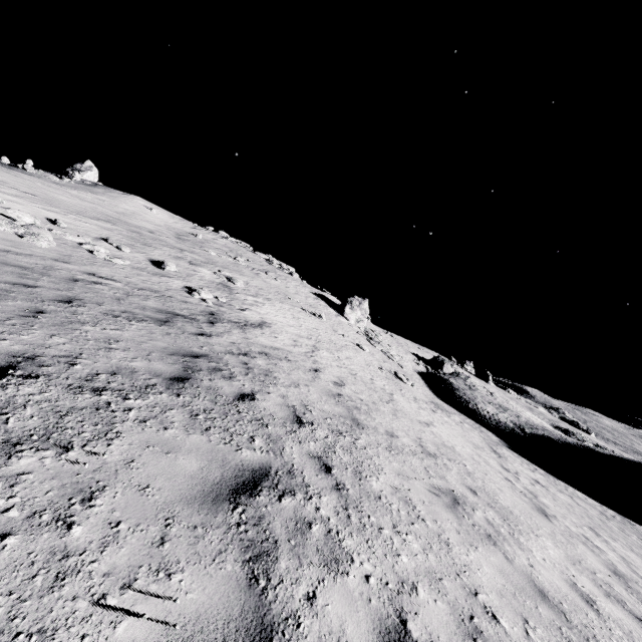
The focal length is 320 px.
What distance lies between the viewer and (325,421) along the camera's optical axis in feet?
21.4

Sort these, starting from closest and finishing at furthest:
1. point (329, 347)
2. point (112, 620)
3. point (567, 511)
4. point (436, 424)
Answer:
1. point (112, 620)
2. point (567, 511)
3. point (436, 424)
4. point (329, 347)

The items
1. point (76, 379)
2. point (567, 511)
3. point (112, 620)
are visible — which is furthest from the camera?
point (567, 511)

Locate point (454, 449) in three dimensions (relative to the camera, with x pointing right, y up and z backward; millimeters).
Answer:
(4211, -4053, -10094)

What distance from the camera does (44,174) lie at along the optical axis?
101 feet

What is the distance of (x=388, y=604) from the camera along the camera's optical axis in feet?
9.11

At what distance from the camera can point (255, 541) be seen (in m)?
2.82

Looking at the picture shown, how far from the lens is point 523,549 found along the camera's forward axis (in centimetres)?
517

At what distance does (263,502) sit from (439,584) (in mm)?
2006

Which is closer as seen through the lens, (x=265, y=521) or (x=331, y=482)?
(x=265, y=521)

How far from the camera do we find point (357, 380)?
13.7 meters

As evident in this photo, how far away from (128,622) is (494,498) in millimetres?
7475

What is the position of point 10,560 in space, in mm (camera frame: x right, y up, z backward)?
(-1864, -1436, -1927)

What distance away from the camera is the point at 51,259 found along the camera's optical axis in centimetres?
1027

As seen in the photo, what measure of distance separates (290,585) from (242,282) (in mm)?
21573

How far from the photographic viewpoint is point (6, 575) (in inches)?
72.8

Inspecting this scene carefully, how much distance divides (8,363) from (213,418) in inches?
98.5

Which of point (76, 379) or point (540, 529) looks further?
point (540, 529)

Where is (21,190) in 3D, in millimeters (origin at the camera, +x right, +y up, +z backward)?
(-15333, 6703, -16438)

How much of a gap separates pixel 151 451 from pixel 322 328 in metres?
20.3

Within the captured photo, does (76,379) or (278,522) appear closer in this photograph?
(278,522)

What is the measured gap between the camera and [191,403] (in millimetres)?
4758

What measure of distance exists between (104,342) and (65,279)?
5056mm
